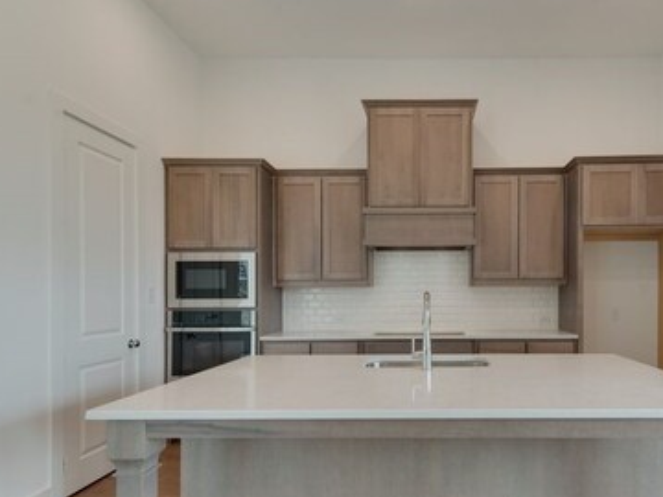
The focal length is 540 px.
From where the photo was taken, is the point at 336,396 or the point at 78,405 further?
the point at 78,405

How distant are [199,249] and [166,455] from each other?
1.59 m

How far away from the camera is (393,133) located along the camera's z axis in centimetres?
444

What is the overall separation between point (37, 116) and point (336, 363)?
212 cm

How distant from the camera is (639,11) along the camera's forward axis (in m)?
3.93

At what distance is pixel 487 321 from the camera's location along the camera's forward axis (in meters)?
4.66

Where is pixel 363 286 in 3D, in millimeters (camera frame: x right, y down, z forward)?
(306, 339, 4729)

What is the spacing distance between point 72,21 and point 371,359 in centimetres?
271

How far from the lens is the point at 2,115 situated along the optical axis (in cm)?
306

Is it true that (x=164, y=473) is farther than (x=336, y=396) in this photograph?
Yes

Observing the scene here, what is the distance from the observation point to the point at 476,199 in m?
4.45

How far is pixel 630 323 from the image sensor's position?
173 inches

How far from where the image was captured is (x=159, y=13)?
183 inches

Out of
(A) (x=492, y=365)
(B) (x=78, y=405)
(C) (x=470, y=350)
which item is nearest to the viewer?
(A) (x=492, y=365)

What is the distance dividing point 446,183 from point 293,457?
283 centimetres

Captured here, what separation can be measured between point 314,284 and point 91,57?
2.17 m

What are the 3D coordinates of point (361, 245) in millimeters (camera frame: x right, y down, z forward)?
(282, -12, 4584)

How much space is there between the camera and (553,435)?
1423 millimetres

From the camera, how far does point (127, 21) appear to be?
14.0 ft

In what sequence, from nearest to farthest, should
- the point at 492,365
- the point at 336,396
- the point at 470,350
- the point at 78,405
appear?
the point at 336,396
the point at 492,365
the point at 78,405
the point at 470,350

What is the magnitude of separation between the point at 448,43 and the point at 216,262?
2.65m

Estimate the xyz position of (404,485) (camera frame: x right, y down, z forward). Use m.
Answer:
(0.28, 0.92, 2.00)
